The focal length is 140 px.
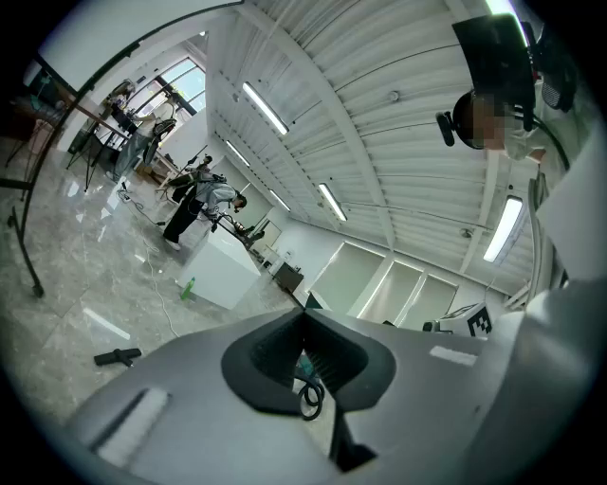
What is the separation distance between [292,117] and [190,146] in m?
4.513

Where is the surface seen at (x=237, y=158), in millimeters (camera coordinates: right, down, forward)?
(-2258, -2867, 4308)

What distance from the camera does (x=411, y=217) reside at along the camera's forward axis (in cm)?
229.8

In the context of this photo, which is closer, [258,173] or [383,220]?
[383,220]

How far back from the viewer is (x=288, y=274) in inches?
174.76

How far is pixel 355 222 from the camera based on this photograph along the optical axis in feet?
12.930

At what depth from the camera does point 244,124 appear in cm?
320.5

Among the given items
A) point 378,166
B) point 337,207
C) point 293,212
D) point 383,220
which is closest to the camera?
point 378,166

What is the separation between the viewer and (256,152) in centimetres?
430.8

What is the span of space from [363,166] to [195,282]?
9.174ft

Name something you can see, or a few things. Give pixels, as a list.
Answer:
- nozzle (117, 357)

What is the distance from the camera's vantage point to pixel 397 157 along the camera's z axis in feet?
5.338

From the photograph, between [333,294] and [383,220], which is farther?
[333,294]

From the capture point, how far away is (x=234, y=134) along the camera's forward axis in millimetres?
3935

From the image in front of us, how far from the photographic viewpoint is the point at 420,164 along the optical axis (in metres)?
1.448

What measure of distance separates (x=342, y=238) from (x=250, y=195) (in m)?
3.315

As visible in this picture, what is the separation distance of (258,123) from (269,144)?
2.198ft

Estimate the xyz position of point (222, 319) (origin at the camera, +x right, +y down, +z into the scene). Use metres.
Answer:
(-0.833, 0.822, 1.259)
